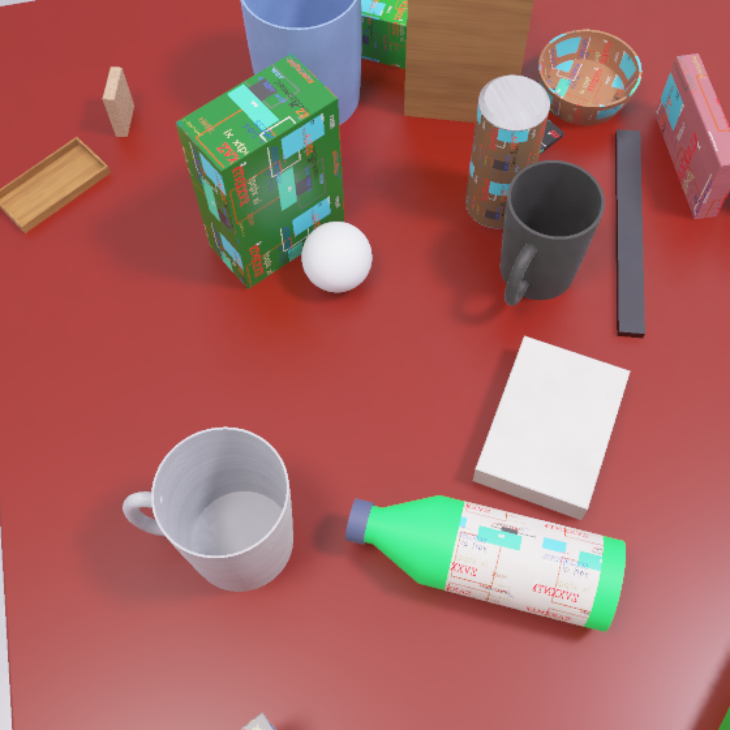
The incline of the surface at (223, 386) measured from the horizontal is 0 deg.
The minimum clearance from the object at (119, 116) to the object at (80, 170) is 2.8 cm.
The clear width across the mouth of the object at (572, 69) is 8.6 cm.
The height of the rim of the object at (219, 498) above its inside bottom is 10.5 cm.
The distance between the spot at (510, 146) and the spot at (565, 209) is 8.3 cm.
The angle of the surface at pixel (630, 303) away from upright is 90 deg.
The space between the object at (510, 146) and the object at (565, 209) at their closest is 0.8 cm.
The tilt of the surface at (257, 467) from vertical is 3 deg.
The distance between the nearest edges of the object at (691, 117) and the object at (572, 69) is 2.2 cm.
